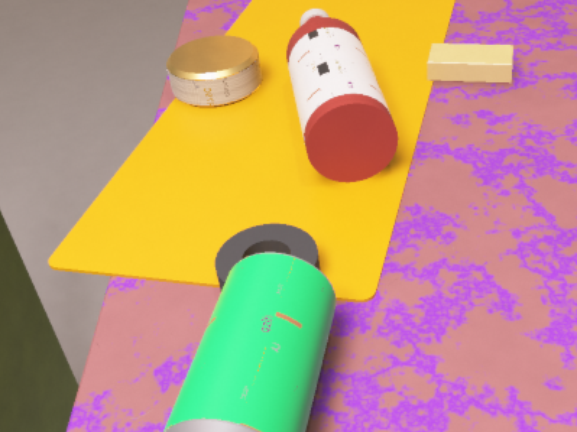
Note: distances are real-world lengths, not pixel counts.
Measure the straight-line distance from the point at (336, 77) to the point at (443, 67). 15 cm.
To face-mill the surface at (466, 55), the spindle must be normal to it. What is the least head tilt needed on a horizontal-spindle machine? 89 degrees.
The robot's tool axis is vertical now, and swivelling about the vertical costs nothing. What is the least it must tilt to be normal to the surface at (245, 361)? 9 degrees.
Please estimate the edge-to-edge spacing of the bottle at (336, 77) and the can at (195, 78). 3 cm.
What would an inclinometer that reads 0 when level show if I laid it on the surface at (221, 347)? 18 degrees.
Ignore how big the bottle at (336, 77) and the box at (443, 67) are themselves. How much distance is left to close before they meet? 6 cm.
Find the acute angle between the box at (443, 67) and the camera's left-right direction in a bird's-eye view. 15 degrees.
